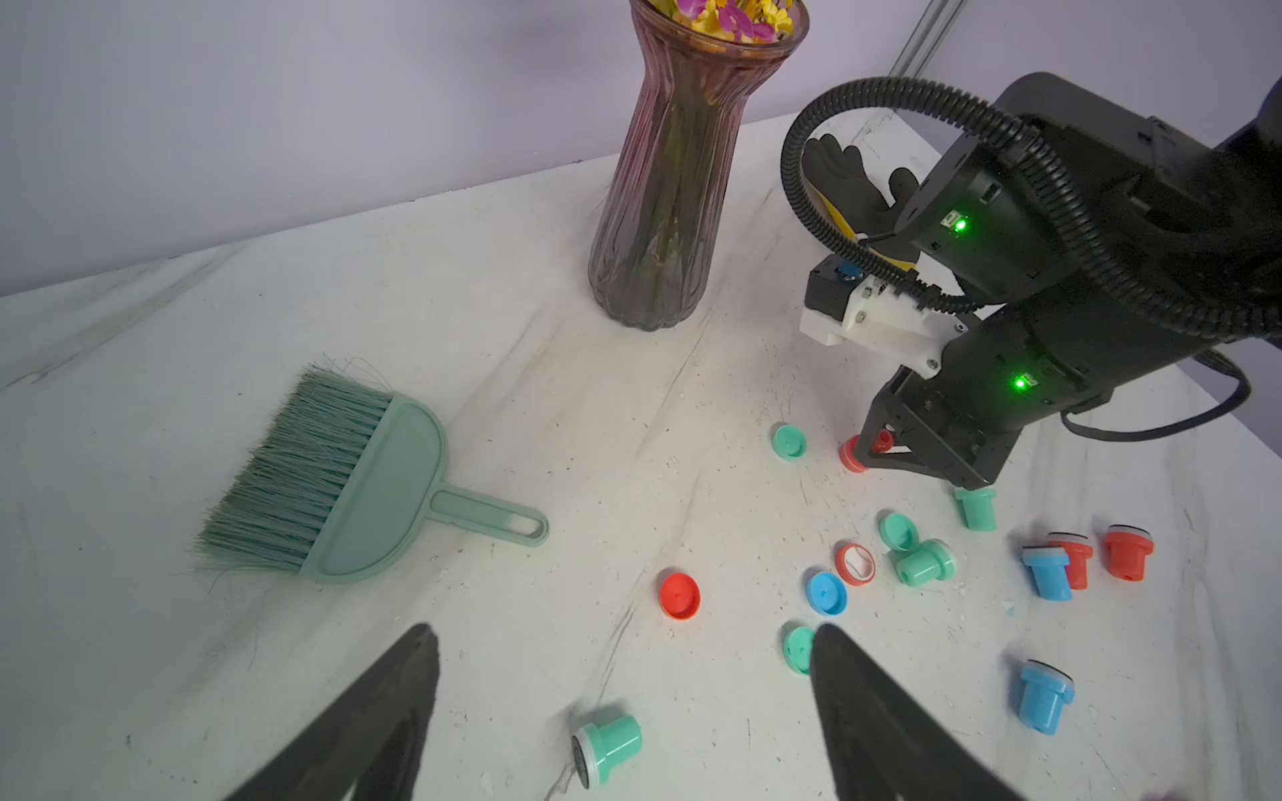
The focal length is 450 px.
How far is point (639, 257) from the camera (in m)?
0.339
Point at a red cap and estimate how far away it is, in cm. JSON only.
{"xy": [678, 595], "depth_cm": 29.7}
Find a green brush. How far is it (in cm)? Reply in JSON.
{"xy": [346, 485], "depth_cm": 28.8}
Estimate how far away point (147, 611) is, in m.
0.250
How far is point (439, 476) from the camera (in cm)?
30.3
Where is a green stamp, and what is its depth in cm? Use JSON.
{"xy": [611, 749], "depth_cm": 23.7}
